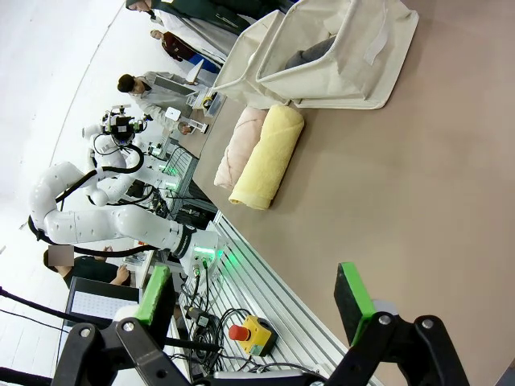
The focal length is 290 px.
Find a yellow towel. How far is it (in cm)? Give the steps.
Location: (256, 186)
Endpoints: (248, 205), (292, 108)
Span in the image = √((292 - 248)² + (205 - 108)²) = 107 px
Physical span ≈ 20.8 cm
Distance = focal length × physical span / span in the image = 290 × 20.8 / 107 = 56.4 cm
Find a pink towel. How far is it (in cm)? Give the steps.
Location: (247, 130)
Endpoints: (223, 187), (257, 109)
Span in the image = √((257 - 223)² + (187 - 109)²) = 85 px
Physical span ≈ 21.1 cm
Distance = focal length × physical span / span in the image = 290 × 21.1 / 85 = 72.0 cm
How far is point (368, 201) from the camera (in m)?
0.386
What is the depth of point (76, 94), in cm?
416.8
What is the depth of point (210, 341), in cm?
88.1
